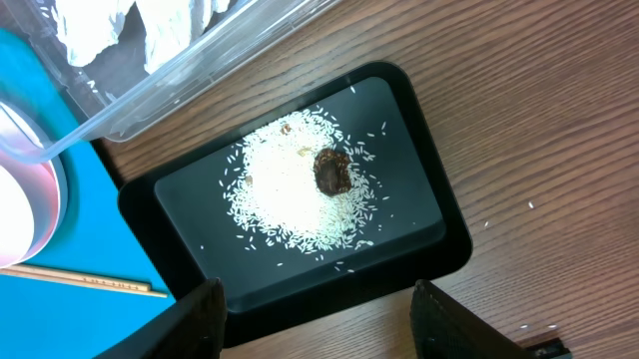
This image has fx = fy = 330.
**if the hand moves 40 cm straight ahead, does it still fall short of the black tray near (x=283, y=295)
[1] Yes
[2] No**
2

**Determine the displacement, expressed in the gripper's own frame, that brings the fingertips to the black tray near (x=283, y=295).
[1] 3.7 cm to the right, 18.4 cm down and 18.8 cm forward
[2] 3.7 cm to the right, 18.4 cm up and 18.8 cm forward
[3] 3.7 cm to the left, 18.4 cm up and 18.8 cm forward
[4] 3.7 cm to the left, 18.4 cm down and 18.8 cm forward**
4

